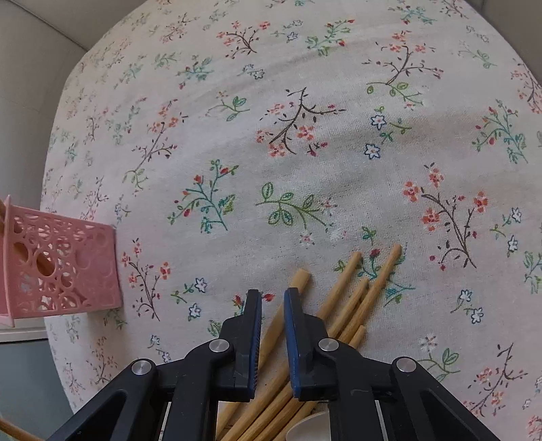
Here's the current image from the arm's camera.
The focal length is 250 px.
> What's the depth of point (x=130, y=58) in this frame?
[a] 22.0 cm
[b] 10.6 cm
a
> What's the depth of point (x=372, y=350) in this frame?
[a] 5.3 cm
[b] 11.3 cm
b
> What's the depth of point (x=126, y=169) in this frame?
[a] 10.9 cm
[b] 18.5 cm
b
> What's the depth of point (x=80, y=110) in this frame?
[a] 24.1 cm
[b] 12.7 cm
a
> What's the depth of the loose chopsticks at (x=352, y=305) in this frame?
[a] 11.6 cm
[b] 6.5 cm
a
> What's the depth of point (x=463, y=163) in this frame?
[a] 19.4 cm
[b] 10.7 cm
b
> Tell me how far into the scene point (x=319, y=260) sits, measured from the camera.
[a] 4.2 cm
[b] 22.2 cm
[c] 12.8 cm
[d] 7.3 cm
c
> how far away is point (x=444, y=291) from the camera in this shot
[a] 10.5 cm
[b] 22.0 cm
a
